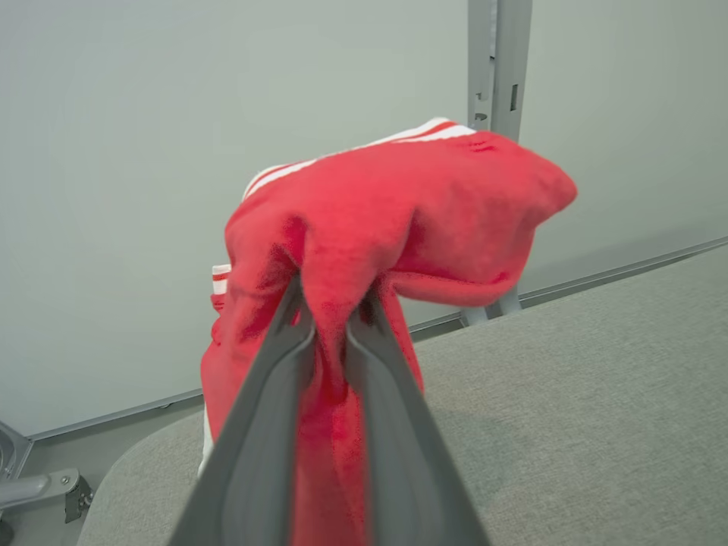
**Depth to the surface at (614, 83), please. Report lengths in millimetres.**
Approx. 512 mm

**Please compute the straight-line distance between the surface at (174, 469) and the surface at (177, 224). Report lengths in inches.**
Approx. 12.7 in

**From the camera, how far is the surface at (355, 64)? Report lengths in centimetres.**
Approx. 42.6 cm

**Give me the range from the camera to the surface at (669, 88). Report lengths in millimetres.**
Approx. 533 mm

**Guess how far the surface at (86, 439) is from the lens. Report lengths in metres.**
Approx. 0.696 m

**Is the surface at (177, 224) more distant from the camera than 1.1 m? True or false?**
False

